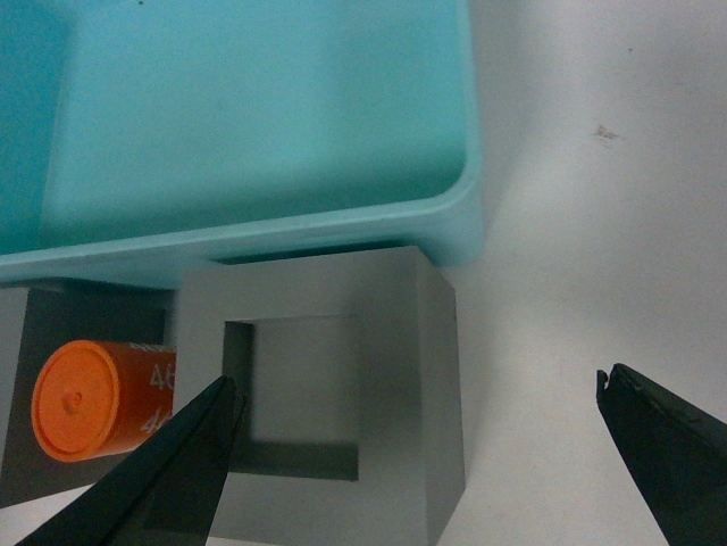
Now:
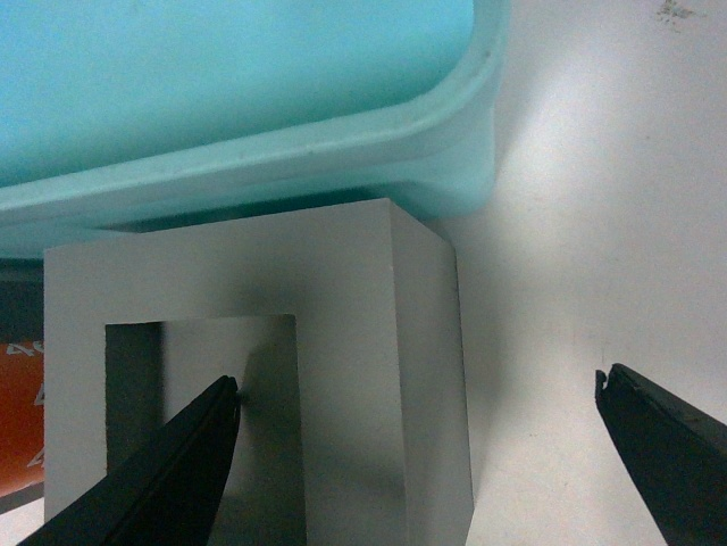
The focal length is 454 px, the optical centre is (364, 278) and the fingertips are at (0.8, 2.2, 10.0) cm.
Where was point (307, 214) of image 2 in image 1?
[368, 253]
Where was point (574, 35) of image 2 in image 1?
[534, 146]
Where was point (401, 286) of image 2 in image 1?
[423, 301]
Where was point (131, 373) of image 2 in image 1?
[236, 355]
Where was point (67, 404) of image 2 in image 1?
[194, 372]
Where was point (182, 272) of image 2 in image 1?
[282, 288]
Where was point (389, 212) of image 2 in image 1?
[417, 255]
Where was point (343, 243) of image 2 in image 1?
[390, 274]
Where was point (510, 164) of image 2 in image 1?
[493, 231]
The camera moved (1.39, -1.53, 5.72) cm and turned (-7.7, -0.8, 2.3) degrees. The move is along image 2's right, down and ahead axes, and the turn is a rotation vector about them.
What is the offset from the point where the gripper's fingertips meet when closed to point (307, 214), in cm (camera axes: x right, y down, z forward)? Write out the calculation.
Same point in image 1: (368, 253)
Lens distortion: small
With the camera's turn undone = (368, 253) rotated by (7.7, 0.8, -2.3) degrees = (372, 191)
Parallax in x = 372 − 307 = 65 px
Pixels from centre = 372 − 364 = 8 px
Depth = (focal length × move right − pixels from centre × move ahead) ÷ parallax = (454 × 1.39 − 8 × 5.72) ÷ 65 = (631.06 − 45.76) ÷ 65 = 585.3 ÷ 65 = 9.0 cm
Right of the camera = (x − centre x) × depth ÷ focal length = (307 − 364) × 9.0 ÷ 454 = -1.1 cm
Down from the camera = (y − centre y) × depth ÷ focal length = (214 − 278) × 9.0 ÷ 454 = -1.3 cm
From the fingertips = (right, down, depth) − fingertips = (-1.1, -1.3, 9.0) − (0.8, 2.2, 10.0) = (-1.9, -3.5, -1.0) cm
Between the fingers? no
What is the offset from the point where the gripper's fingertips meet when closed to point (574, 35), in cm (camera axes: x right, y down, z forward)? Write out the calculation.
Same point in image 1: (534, 146)
Lens distortion: small
With the camera's turn undone = (534, 146) rotated by (7.7, 0.8, -2.3) degrees = (543, 68)
Parallax in y = 68 − 35 = 33 px
Pixels from centre = 68 − 278 = -210 px
Depth = (focal length × move down − pixels from centre × move ahead) ÷ parallax = (454 × (-1.53) − (-210) × 5.72) ÷ 33 = (-694.62 − (-1201.2)) ÷ 33 = 506.58 ÷ 33 = 15.4 cm
Right of the camera ≈ 7.2 cm
Down from the camera ≈ -8.4 cm
From the fingertips = (right, down, depth) − fingertips = (7.2, -8.4, 15.4) − (0.8, 2.2, 10.0) = (6.4, -10.6, 5.4) cm
Between the fingers? no
